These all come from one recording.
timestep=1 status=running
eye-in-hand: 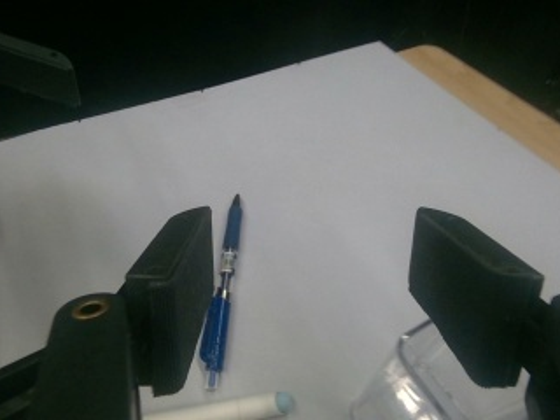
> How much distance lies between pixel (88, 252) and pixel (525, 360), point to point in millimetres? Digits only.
280
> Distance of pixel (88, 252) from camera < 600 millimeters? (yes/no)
yes
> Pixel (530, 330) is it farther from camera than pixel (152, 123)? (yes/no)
no
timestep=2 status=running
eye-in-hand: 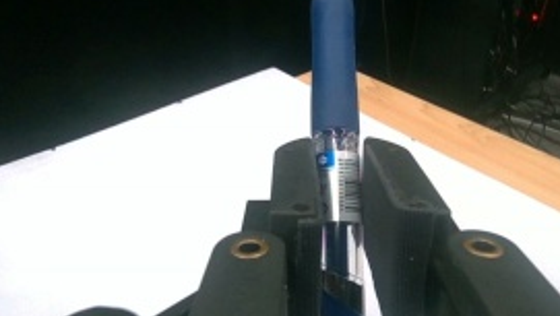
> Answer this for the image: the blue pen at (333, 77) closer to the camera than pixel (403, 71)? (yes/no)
yes
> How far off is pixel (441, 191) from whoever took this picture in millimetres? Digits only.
344
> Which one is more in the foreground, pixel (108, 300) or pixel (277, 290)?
pixel (277, 290)
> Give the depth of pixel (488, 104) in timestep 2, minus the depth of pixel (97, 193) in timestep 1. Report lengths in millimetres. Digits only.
1351
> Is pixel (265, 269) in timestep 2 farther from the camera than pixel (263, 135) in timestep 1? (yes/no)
no
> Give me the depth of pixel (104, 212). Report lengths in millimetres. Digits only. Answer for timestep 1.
301
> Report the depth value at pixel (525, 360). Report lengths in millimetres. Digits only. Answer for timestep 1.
67
